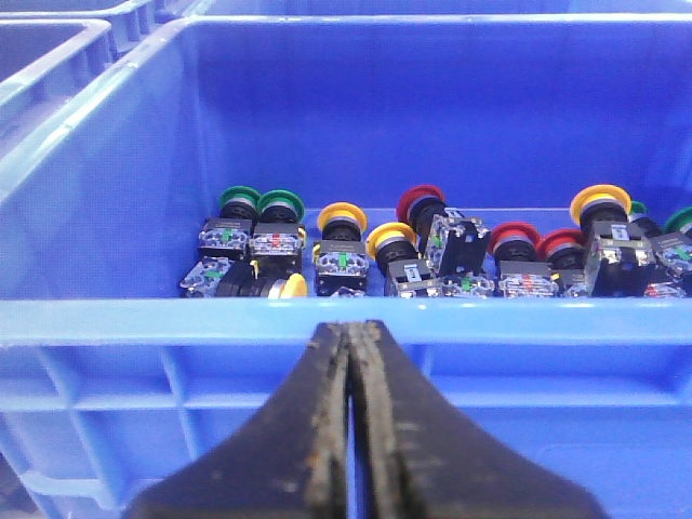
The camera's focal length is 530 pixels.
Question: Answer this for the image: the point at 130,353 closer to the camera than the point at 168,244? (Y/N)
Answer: Y

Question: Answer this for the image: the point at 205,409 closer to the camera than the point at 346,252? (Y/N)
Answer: Y

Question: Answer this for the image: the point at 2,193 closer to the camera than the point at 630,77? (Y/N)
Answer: Y

